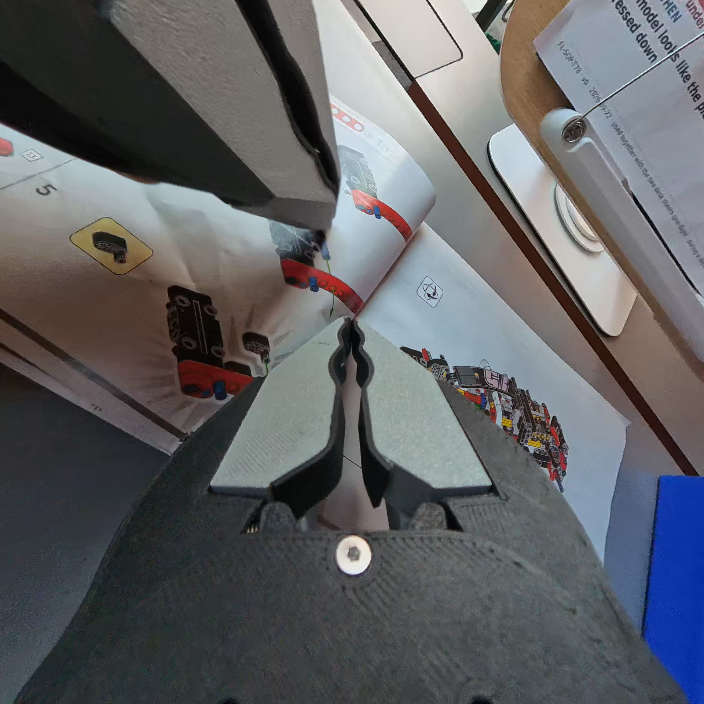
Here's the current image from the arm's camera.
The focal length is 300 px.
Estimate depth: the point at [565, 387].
0.233 meters
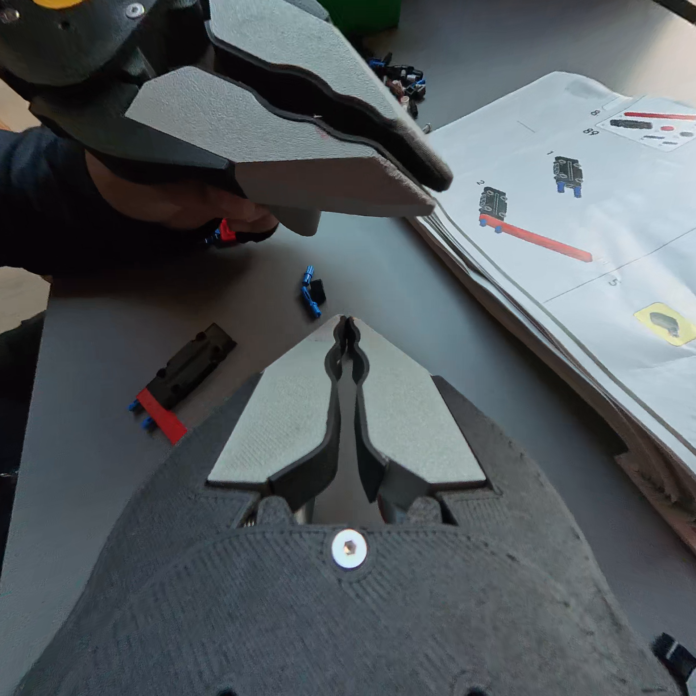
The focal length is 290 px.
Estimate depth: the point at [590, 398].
0.135 meters
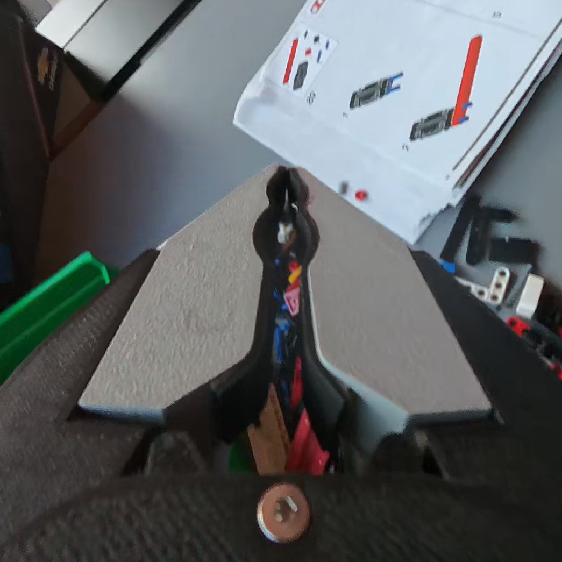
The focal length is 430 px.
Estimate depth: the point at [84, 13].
0.457 meters
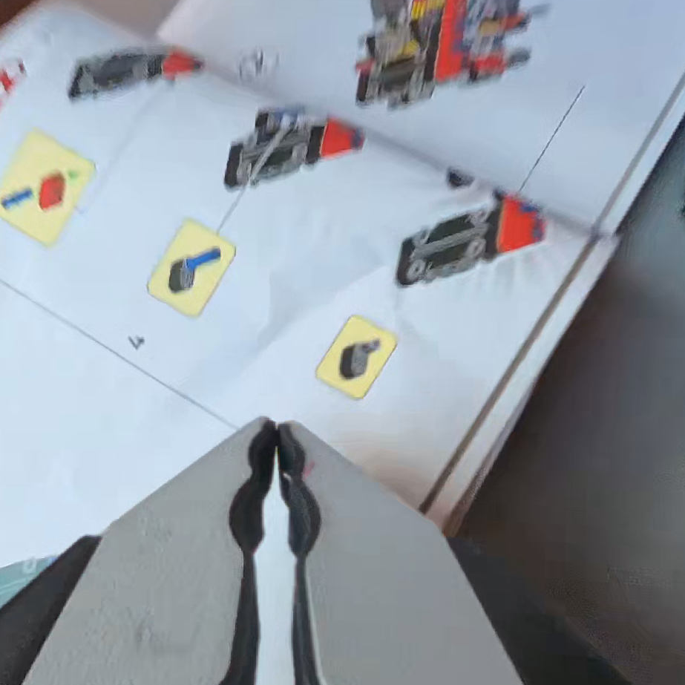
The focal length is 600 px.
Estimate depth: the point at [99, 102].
0.197 meters
